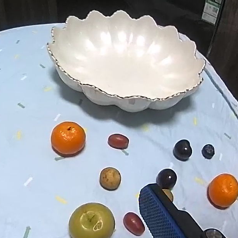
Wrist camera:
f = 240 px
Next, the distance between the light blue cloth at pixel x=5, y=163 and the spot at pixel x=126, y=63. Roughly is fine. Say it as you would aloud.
three hundred five millimetres
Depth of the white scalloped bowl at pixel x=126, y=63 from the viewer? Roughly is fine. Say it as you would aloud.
four hundred sixty-nine millimetres
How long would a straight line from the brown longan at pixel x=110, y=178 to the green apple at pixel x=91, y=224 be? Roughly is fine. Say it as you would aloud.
seventy-one millimetres
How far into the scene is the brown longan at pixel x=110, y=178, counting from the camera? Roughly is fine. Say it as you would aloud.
two hundred seventy-eight millimetres
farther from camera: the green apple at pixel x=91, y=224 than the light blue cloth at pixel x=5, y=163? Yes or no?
no
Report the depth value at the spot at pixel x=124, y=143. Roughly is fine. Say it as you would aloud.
three hundred thirty-two millimetres
